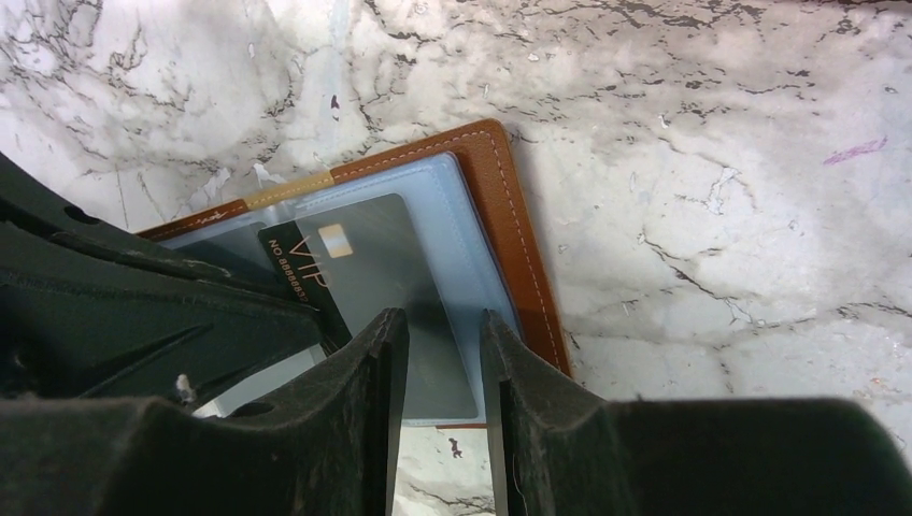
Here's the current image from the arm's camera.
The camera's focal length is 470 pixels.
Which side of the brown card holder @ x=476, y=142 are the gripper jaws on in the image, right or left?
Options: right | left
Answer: left
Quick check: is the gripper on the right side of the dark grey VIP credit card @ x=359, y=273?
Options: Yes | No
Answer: Yes
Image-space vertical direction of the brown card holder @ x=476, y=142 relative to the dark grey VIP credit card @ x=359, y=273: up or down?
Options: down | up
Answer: up
